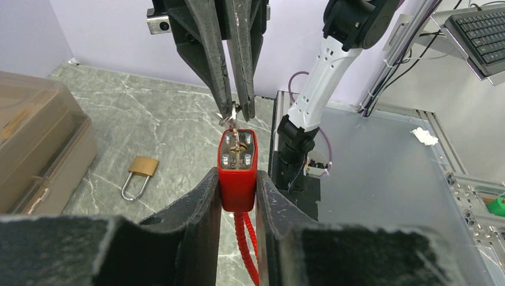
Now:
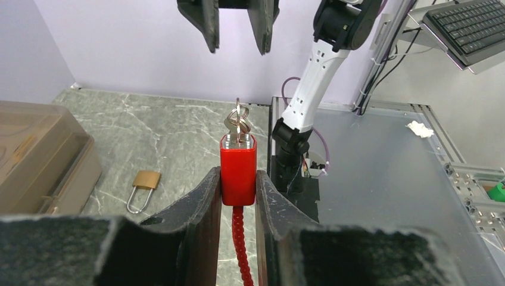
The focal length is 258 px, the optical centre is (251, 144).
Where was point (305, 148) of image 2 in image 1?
[310, 146]
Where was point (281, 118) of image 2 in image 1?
[286, 115]
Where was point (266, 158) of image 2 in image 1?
[268, 153]
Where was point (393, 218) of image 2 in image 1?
[393, 224]
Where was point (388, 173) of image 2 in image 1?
[390, 179]
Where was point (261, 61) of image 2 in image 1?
[271, 52]
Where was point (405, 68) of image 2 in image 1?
[414, 72]
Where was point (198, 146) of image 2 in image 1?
[198, 135]
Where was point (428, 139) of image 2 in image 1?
[432, 147]
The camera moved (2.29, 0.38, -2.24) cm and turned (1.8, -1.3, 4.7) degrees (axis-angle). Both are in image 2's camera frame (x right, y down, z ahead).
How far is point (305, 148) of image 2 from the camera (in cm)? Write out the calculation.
In image 1: (310, 146)
Lens distortion: small
Corrected for the turn = (310, 146) rotated by (-1.8, 1.3, -4.7) degrees = (317, 149)
Parallax in x = 317 − 305 = 12 px
Pixels from centre = 317 − 251 = 66 px
Depth = (focal length × move right − pixels from centre × move ahead) ÷ parallax = (258 × 2.29 − 66 × (-2.24)) ÷ 12 = (590.82 − (-147.84)) ÷ 12 = 738.66 ÷ 12 = 61.6 cm
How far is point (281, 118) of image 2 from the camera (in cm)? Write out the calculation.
In image 1: (286, 115)
Lens distortion: small
Corrected for the turn = (286, 115) rotated by (-1.8, 1.3, -4.7) degrees = (290, 120)
Parallax in x = 290 − 281 = 9 px, too small to triangulate
Estimated depth ≈ 59.8 cm
